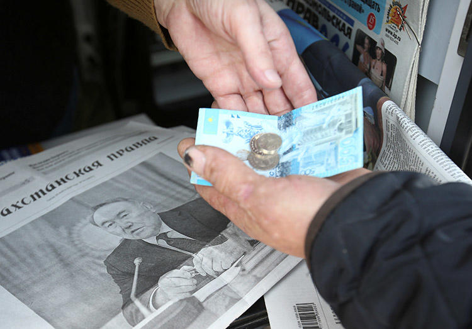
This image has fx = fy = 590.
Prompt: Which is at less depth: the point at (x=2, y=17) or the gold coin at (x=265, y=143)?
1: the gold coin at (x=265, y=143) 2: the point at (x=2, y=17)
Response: 1: the gold coin at (x=265, y=143)

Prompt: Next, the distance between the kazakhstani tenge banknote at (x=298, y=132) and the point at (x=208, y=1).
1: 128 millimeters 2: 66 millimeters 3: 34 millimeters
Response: 1: 128 millimeters

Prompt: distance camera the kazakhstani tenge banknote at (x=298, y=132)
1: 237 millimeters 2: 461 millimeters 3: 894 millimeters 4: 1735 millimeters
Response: 2: 461 millimeters

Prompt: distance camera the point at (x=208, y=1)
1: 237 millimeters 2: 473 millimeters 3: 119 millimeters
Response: 2: 473 millimeters

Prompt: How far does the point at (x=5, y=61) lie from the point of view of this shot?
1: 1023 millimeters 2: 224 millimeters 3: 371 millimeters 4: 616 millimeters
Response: 4: 616 millimeters

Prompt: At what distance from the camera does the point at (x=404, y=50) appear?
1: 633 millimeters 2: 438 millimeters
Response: 2: 438 millimeters

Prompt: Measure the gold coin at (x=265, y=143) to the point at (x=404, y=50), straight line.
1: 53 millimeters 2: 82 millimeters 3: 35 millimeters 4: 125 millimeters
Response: 4: 125 millimeters

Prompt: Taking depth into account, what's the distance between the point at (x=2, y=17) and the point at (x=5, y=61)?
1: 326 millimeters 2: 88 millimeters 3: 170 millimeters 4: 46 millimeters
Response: 4: 46 millimeters

